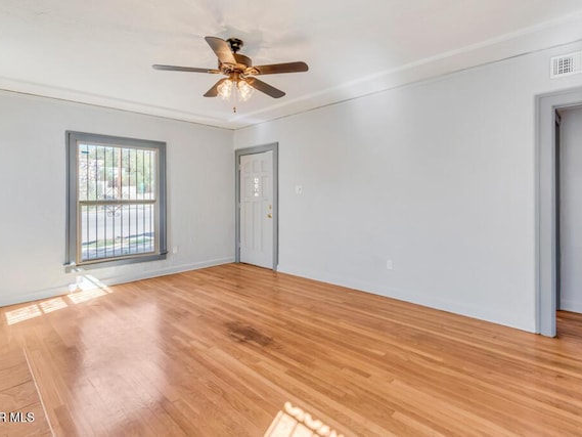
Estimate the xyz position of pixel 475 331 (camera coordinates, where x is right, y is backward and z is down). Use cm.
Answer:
(181, -307, 111)

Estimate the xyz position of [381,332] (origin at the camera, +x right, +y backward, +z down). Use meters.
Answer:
(0.88, -3.06, 1.12)

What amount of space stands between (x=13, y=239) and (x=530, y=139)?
604 cm

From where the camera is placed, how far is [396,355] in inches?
103

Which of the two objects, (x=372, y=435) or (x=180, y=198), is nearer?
(x=372, y=435)

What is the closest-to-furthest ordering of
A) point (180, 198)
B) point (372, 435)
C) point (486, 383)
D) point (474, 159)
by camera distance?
point (372, 435), point (486, 383), point (474, 159), point (180, 198)

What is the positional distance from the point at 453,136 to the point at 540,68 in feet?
3.01

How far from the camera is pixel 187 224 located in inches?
224

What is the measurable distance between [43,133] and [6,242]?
1.48 m

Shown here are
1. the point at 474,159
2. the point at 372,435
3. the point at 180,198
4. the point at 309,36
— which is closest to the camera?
the point at 372,435

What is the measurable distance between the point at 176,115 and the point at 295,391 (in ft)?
15.3

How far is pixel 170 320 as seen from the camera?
337 cm

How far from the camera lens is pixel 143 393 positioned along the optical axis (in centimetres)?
211

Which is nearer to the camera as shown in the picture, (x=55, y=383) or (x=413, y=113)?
(x=55, y=383)

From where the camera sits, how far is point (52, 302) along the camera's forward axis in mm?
4028

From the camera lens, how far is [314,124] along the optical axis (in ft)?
16.1

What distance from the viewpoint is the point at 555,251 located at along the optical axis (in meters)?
2.99

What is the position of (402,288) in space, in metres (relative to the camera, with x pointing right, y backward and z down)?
(1.43, -3.99, 0.89)

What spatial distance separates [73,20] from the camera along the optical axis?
2483 mm

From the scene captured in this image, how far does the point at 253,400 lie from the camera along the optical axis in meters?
2.04

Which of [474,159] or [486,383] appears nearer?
[486,383]

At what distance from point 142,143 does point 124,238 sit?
1.59 meters

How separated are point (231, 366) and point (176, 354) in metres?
0.54
